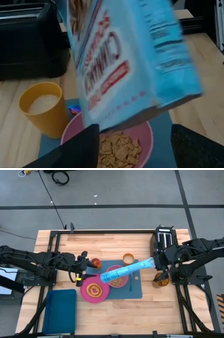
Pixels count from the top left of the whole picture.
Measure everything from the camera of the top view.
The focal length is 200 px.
Compared with the jaws, is the bowl at (117,153) on the left or the right? Reply in plain English.
I'm going with left.
What is the forward (approach-axis) distance from the jaw tips to the bowl at (117,153)? Reply in plain English.
20.2 centimetres along the approach axis.
